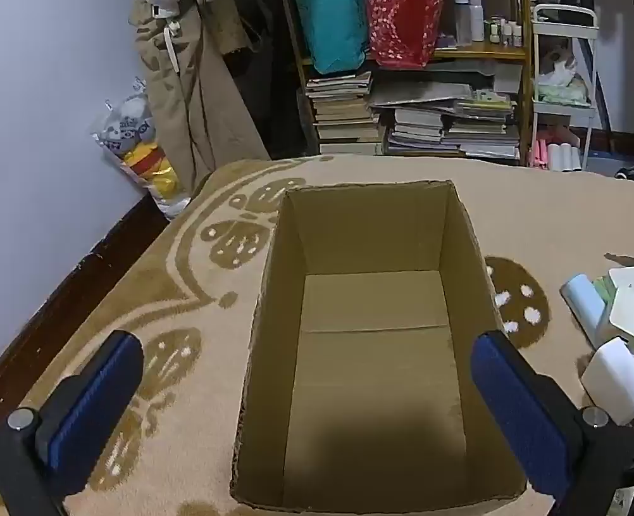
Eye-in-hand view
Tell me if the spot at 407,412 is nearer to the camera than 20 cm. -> no
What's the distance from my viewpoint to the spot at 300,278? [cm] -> around 35.7 cm
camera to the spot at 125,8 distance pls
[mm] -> around 999 mm
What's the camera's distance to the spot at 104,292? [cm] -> around 117.0 cm
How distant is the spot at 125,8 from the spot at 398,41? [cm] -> around 91.3 cm
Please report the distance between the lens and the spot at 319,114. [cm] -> around 112.9 cm
